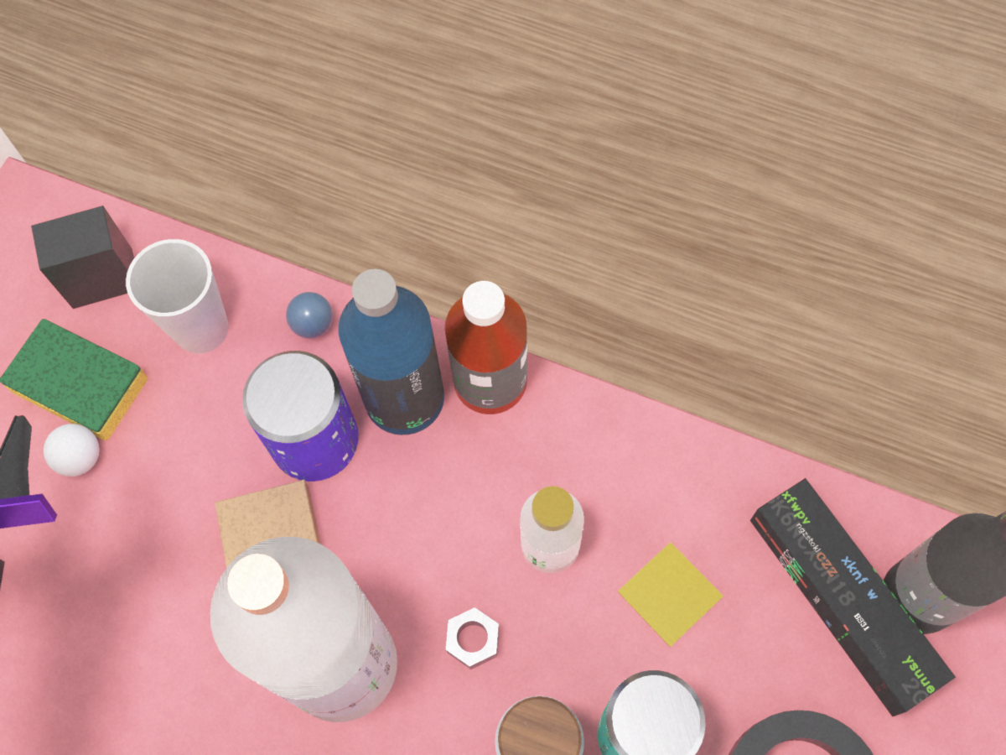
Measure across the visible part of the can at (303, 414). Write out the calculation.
True size ~ 7.0 cm
Opposite edges: (259, 437), (343, 395)
Apparent size = sqrt((343 - 259)**2 + (437 - 395)**2) = 94 px
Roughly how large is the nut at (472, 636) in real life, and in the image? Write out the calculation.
True size ~ 4.5 cm
Opposite edges: (469, 669), (475, 608)
Apparent size = sqrt((475 - 469)**2 + (669 - 608)**2) = 61 px
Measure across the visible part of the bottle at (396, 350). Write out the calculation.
True size ~ 6.4 cm
Opposite edges: (347, 360), (434, 343)
Apparent size = sqrt((434 - 347)**2 + (360 - 343)**2) = 89 px
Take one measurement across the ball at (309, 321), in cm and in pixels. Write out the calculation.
True size ~ 3.9 cm
Opposite edges: (309, 292), (309, 338)
Apparent size = 338 - 292 = 46 px
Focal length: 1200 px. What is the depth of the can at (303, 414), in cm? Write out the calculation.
Depth = focal length * true size / apparent size = 1200 * 7.0 / 94 = 89.4 cm
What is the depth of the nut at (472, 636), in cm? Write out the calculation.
Depth = focal length * true size / apparent size = 1200 * 4.5 / 61 = 88.5 cm
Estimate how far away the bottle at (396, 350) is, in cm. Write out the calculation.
Depth = focal length * true size / apparent size = 1200 * 6.4 / 89 = 86.3 cm
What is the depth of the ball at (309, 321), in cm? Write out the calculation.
Depth = focal length * true size / apparent size = 1200 * 3.9 / 46 = 101.7 cm
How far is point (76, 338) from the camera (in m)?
1.010
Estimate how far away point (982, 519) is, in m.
0.794
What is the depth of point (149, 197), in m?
2.058
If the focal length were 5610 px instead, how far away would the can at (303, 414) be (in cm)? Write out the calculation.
Depth = focal length * true size / apparent size = 5610 * 7.0 / 94 = 417.8 cm
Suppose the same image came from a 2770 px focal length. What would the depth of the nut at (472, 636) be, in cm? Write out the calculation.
Depth = focal length * true size / apparent size = 2770 * 4.5 / 61 = 204.3 cm
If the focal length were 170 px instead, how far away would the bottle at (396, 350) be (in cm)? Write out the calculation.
Depth = focal length * true size / apparent size = 170 * 6.4 / 89 = 12.2 cm
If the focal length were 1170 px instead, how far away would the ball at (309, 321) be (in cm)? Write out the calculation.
Depth = focal length * true size / apparent size = 1170 * 3.9 / 46 = 99.2 cm
